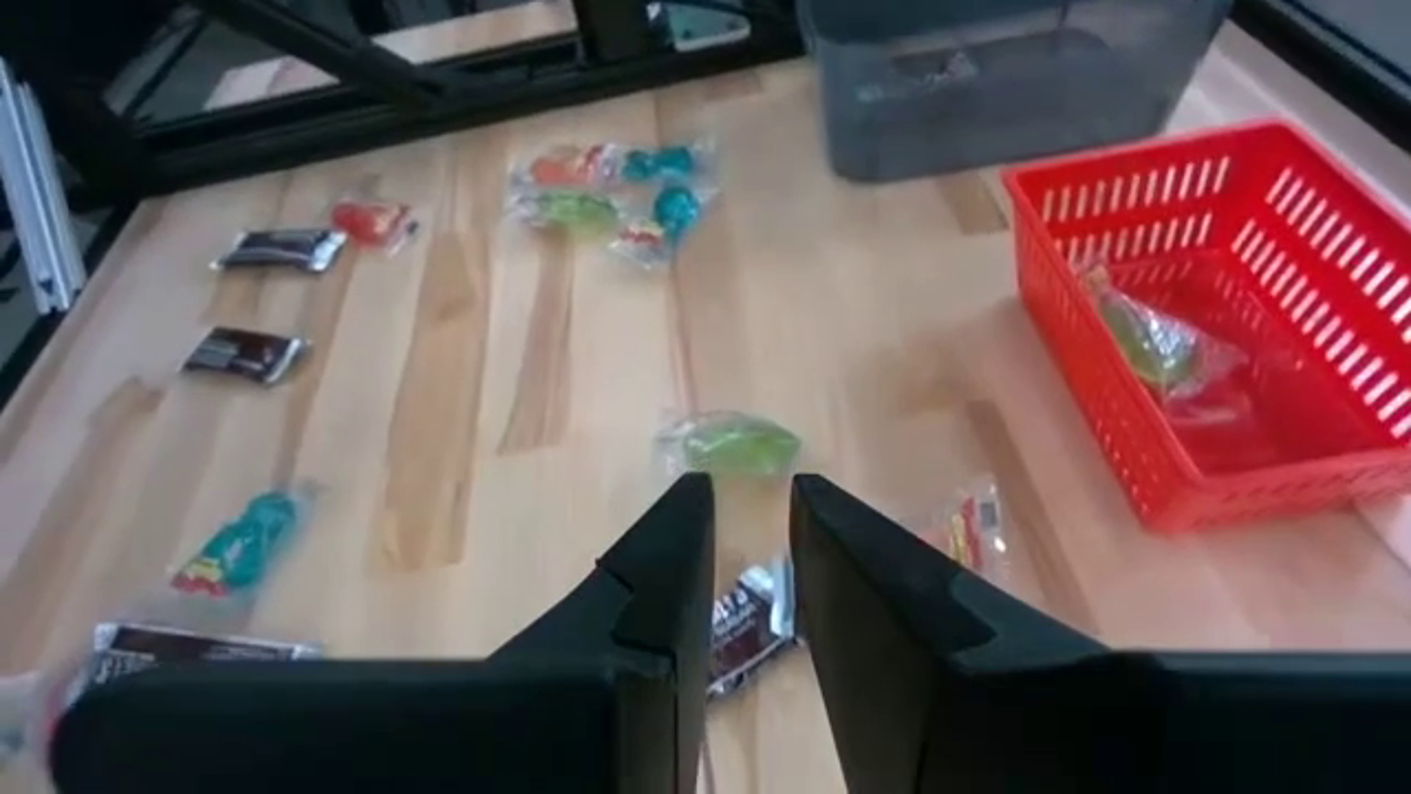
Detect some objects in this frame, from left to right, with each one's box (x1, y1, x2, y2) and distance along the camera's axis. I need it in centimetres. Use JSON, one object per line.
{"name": "dark chocolate bar wrapper", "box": [73, 622, 320, 697], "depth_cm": 25.6}
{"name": "teal wrapped candy", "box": [172, 490, 309, 598], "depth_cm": 28.2}
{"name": "dark chocolate bar wrapper", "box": [183, 326, 311, 386], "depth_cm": 36.4}
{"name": "dark chocolate bar wrapper", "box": [212, 229, 348, 273], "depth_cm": 41.8}
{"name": "green wrapped candy", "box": [511, 190, 620, 234], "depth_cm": 40.3}
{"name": "teal wrapped candy", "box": [622, 146, 699, 183], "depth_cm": 41.3}
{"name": "teal wrapped candy", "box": [653, 185, 701, 247], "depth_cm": 38.2}
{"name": "green wrapped candy", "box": [657, 410, 803, 476], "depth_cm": 27.3}
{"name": "dark chocolate bar wrapper", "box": [708, 558, 796, 699], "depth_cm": 23.3}
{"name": "gray plastic bin", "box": [800, 0, 1230, 183], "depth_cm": 34.2}
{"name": "red plastic basket", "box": [1005, 121, 1411, 532], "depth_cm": 29.0}
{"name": "green wrapped candy", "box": [1098, 291, 1199, 395], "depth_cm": 27.1}

